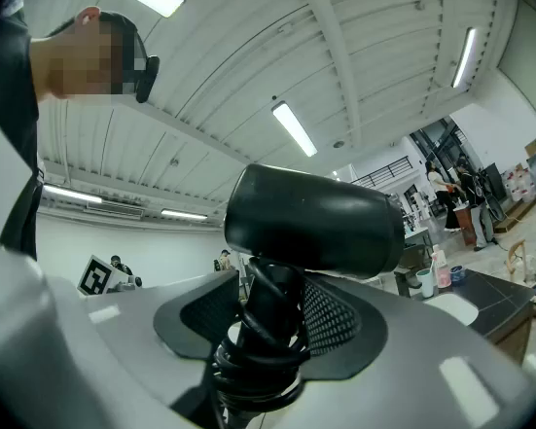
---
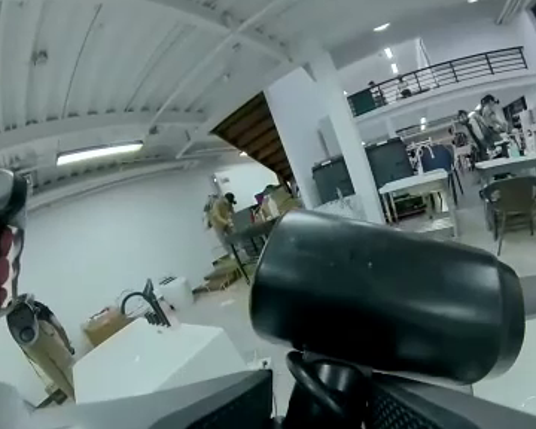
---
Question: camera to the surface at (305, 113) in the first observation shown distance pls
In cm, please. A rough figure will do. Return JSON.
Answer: {"result_cm": 186}

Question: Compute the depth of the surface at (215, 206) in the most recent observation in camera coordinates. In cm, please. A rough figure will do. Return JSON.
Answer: {"result_cm": 511}

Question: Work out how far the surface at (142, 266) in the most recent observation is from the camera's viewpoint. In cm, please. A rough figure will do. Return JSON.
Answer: {"result_cm": 426}

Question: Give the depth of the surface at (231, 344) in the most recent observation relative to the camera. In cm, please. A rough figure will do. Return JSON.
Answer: {"result_cm": 101}

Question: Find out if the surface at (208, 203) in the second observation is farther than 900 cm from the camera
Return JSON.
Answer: {"result": false}

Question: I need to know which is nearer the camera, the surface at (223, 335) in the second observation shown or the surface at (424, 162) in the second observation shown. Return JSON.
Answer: {"result": "surface at (223, 335) in the second observation shown"}

